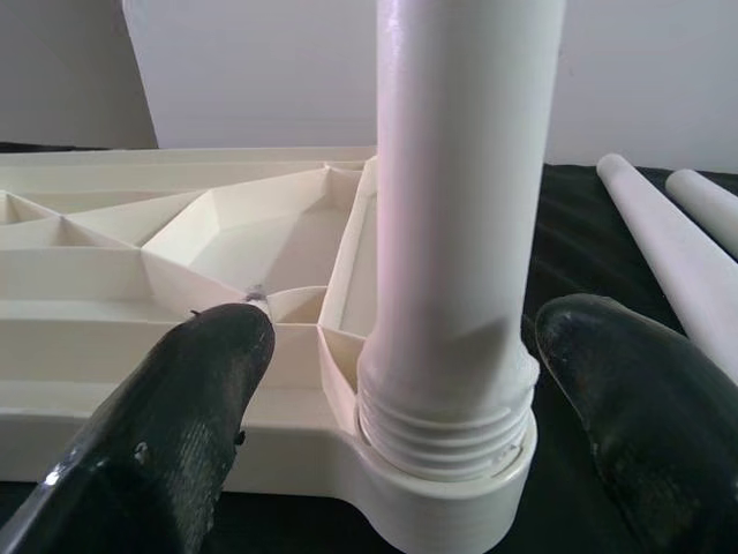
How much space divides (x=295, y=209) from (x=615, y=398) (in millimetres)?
333

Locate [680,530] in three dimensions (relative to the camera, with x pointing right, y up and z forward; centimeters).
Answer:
(4.1, -3.4, 6.1)

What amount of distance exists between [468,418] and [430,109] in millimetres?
65

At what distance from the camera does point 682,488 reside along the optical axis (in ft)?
0.199

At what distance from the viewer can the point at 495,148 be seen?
0.263 ft

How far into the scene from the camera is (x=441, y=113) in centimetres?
7.7

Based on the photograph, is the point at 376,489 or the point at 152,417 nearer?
the point at 152,417

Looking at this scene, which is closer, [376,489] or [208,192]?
[376,489]

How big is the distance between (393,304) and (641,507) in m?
0.053

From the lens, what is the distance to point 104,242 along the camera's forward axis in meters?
0.274

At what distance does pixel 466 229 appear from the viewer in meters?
0.085

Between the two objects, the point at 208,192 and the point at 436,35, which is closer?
the point at 436,35

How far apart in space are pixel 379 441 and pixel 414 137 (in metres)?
0.073

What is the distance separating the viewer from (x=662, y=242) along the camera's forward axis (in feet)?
0.982

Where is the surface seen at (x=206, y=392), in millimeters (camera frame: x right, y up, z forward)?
(-24, -18, 69)

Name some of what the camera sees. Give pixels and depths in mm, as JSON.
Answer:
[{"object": "leg", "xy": [461, 207], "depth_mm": 84}]

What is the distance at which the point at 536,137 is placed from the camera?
8.4cm

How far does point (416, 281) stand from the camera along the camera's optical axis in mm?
91
